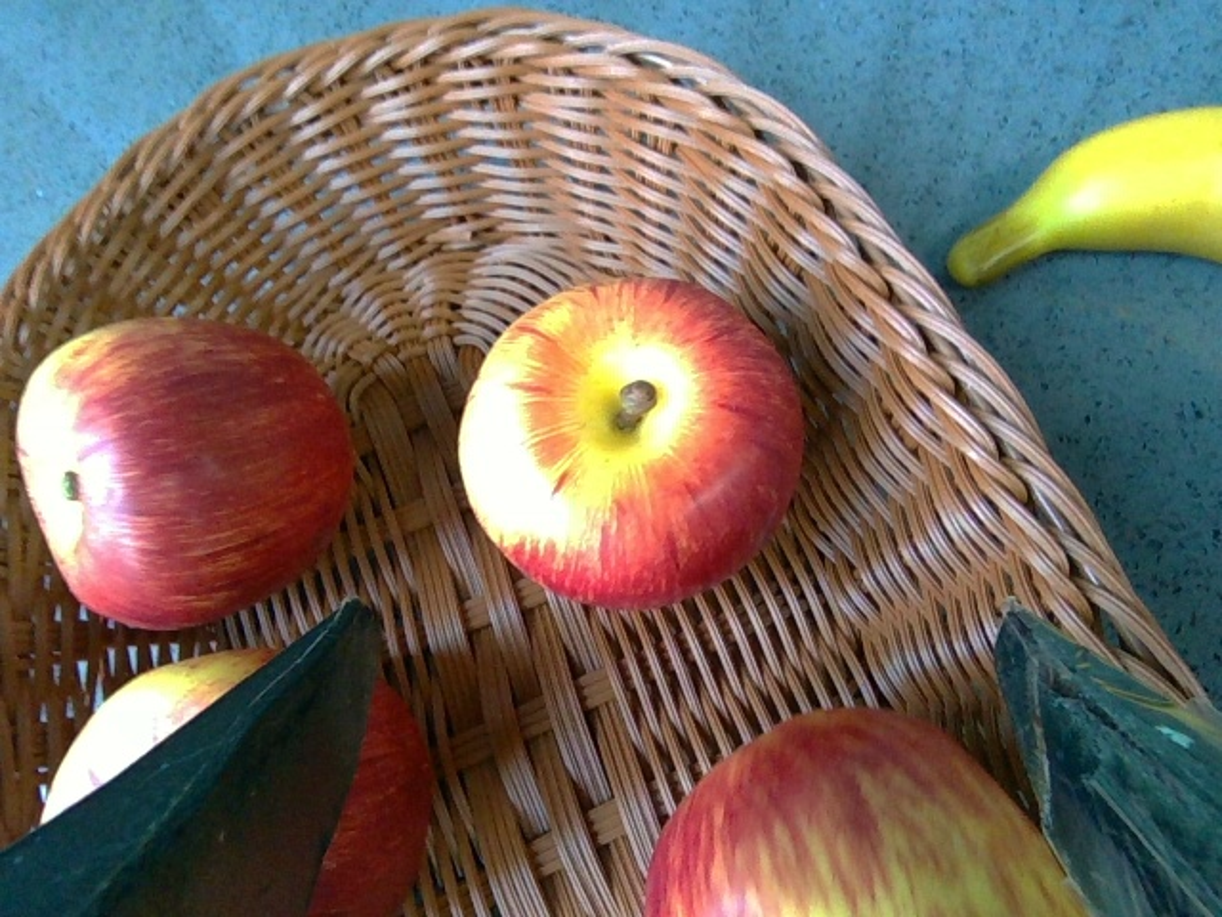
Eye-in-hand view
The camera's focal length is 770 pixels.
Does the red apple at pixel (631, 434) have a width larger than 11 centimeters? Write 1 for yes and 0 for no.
0
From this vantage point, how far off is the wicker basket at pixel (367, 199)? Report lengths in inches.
9.6
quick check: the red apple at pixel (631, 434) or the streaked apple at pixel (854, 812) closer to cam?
streaked apple
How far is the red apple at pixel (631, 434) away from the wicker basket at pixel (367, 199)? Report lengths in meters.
0.152
